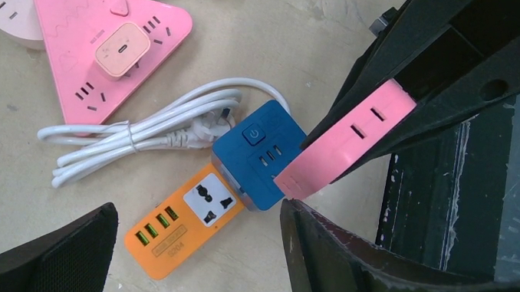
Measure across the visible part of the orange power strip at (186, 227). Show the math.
Real span ≈ 4.8 cm
Endpoints: (164, 201), (201, 245)
Span in the image = √((201 - 164)² + (245 - 201)²) = 57 px
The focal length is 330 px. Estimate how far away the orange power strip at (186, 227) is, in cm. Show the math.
Depth = focal length × real span / span in the image = 330 × 4.8 / 57 = 27.8 cm
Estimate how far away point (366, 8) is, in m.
0.350
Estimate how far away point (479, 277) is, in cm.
30.2
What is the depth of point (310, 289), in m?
0.121
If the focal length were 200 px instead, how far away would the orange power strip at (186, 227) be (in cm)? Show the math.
Depth = focal length × real span / span in the image = 200 × 4.8 / 57 = 16.8 cm
